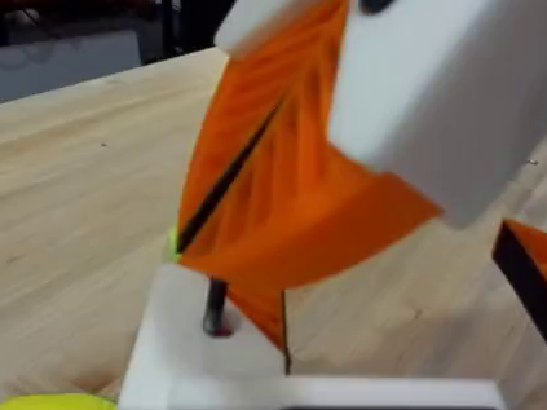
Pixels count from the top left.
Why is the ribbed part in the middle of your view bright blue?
The ribbed part is orange, not blue.
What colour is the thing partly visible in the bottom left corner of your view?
Yellow-green
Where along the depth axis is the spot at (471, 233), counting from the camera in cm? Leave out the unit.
46.8
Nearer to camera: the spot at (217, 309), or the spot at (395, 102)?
spot at (395, 102)
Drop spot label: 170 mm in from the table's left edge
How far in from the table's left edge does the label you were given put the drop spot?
170 mm
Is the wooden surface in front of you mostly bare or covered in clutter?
Mostly bare
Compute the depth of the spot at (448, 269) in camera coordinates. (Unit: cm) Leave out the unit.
42.4
